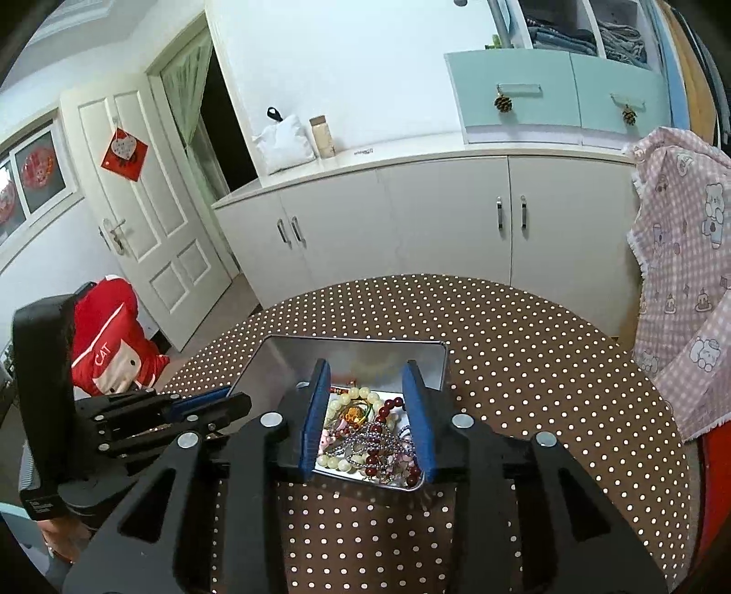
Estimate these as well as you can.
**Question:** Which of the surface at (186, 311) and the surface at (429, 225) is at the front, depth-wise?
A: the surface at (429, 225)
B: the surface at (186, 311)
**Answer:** A

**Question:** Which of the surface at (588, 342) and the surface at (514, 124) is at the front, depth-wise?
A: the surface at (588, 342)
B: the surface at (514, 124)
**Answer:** A

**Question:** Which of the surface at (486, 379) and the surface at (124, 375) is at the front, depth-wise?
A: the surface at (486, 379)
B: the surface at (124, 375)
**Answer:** A

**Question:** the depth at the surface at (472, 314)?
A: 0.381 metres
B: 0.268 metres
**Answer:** B

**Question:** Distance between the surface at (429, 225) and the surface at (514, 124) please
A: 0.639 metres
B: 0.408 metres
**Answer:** B

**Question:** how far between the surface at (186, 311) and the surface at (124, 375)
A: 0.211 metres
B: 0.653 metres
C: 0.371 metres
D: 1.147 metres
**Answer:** D

